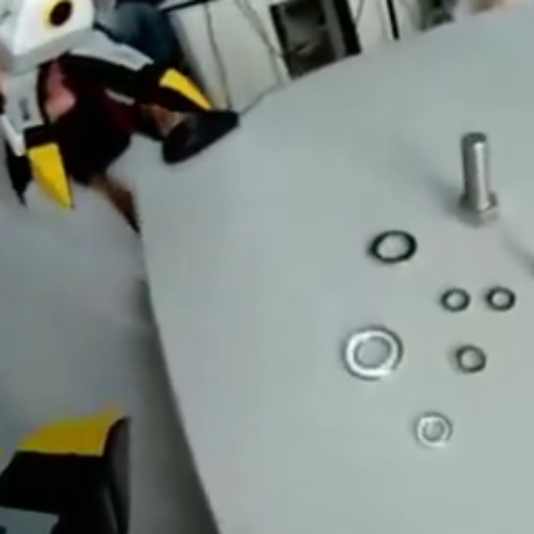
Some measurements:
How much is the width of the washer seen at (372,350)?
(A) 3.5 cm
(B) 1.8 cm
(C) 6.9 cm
A
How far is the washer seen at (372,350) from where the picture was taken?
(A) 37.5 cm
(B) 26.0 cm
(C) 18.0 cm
B
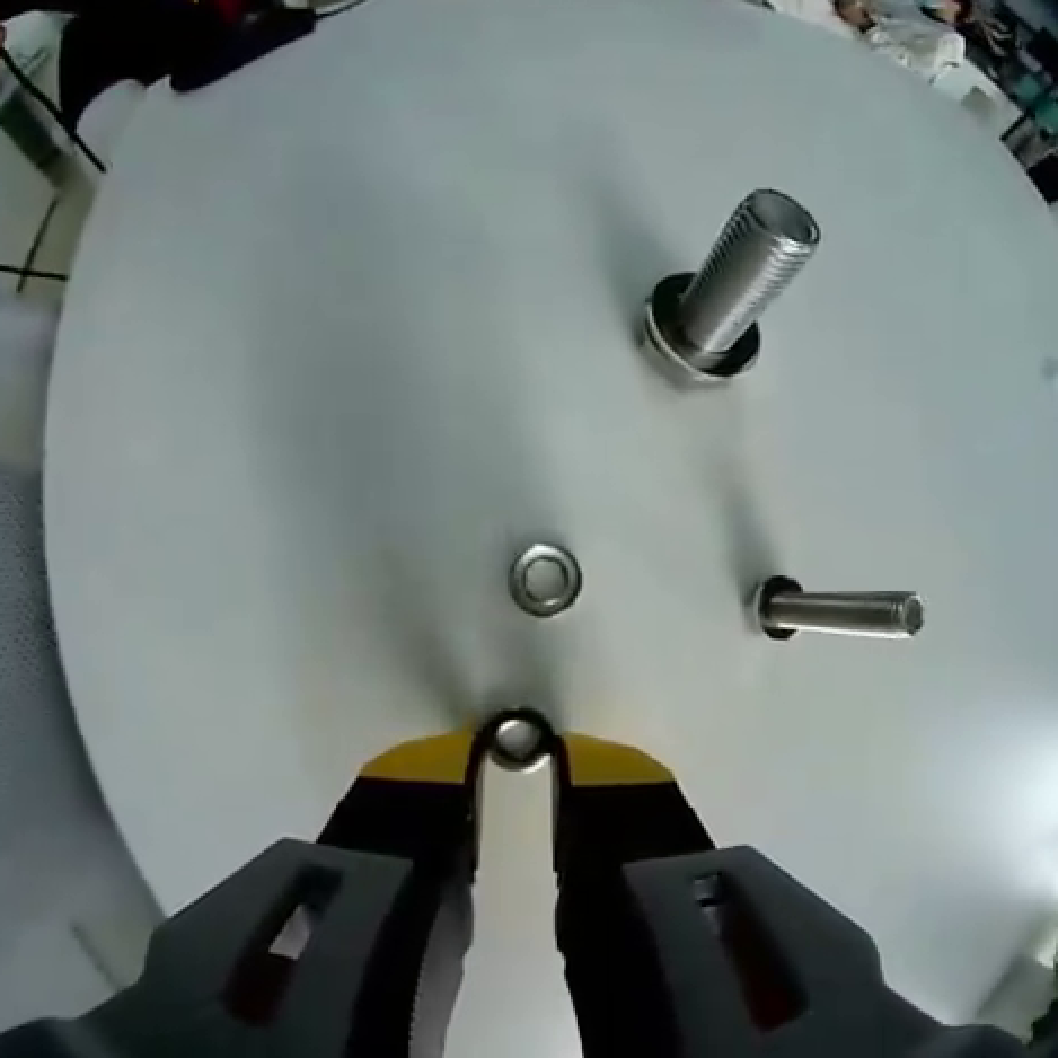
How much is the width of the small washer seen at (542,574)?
1.9 cm
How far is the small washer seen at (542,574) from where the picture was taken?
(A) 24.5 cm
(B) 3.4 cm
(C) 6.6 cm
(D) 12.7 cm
D
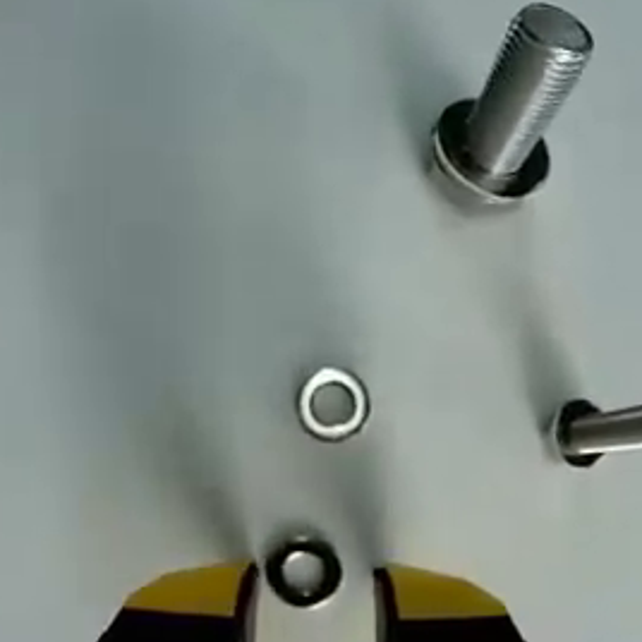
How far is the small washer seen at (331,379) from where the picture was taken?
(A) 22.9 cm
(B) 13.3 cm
B
